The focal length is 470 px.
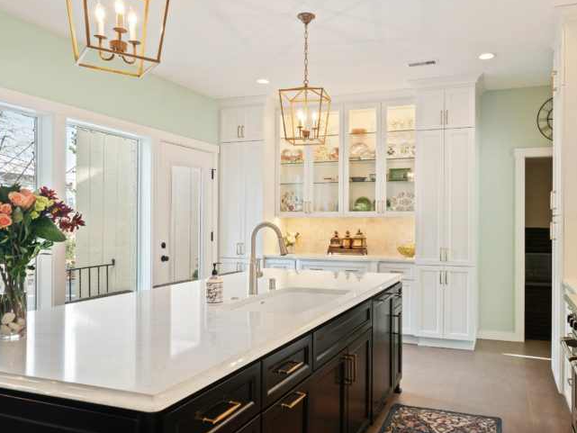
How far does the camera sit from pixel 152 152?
192 inches

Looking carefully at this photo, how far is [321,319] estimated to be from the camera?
1.97m

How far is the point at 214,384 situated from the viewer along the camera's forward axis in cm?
133

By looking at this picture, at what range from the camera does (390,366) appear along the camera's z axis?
3229mm

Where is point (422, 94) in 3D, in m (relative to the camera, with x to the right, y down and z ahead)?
(1.45, -1.32, 4.90)

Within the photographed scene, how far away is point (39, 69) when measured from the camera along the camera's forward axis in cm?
381

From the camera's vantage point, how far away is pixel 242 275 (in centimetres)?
361

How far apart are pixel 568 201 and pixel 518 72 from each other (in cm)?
195

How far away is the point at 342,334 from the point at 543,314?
3.86m

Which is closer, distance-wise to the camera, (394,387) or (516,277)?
(394,387)

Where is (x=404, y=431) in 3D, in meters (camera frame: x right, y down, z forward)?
(0.73, 1.34, 2.85)

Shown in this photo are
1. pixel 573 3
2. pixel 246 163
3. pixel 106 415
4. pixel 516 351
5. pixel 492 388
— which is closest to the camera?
pixel 106 415

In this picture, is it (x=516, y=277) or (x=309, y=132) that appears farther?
(x=516, y=277)

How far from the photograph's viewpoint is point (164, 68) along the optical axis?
15.7 feet

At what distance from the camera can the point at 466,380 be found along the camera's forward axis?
3.77m

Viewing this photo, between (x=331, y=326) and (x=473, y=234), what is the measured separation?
307 centimetres

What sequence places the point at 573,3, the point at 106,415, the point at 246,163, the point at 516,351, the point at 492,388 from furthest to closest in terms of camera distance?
the point at 246,163, the point at 516,351, the point at 492,388, the point at 573,3, the point at 106,415

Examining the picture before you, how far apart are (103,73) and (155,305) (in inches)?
109

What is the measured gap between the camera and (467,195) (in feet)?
15.4

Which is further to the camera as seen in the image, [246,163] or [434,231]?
[246,163]

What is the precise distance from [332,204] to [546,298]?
2.71 meters

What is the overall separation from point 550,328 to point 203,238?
415cm

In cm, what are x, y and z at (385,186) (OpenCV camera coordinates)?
(113, -34, 532)
